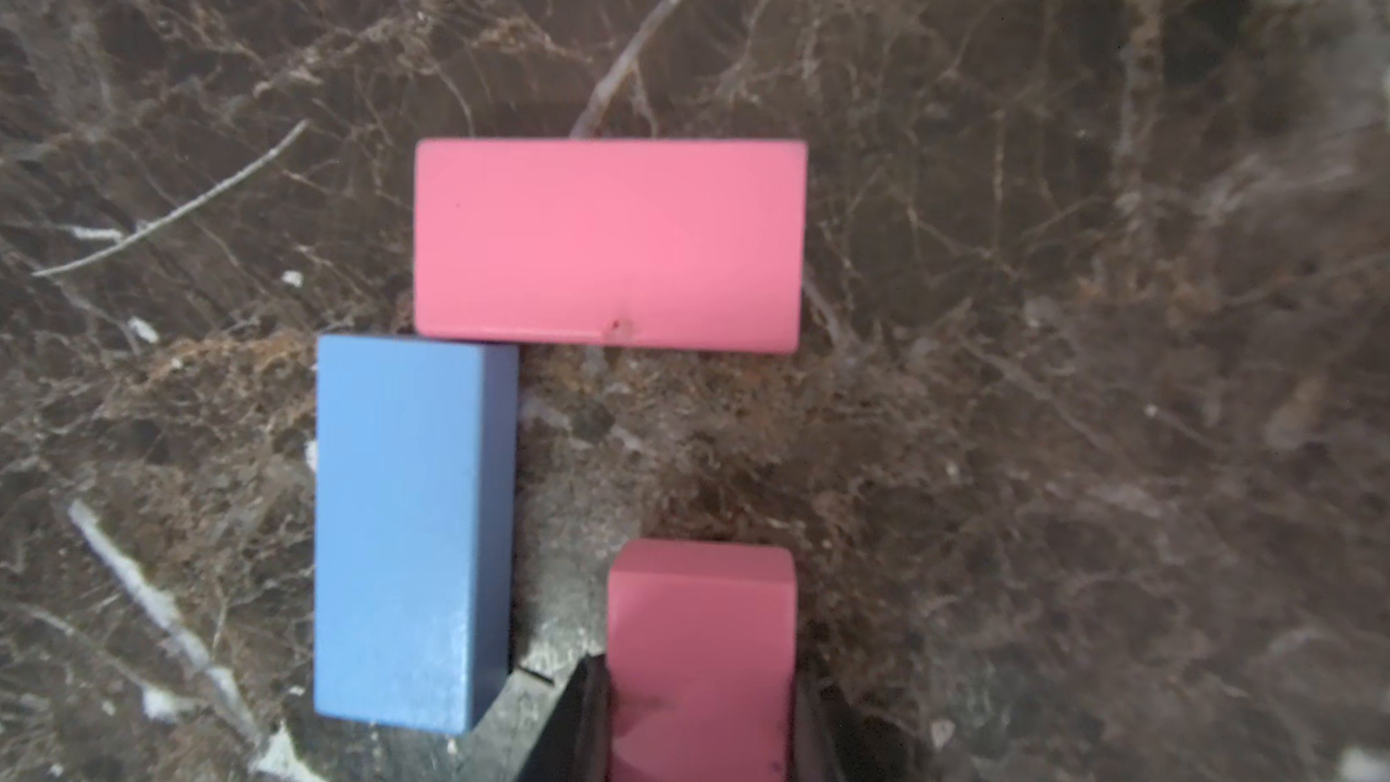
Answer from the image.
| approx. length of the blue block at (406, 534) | 6.0cm |
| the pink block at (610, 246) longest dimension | 6.0cm |
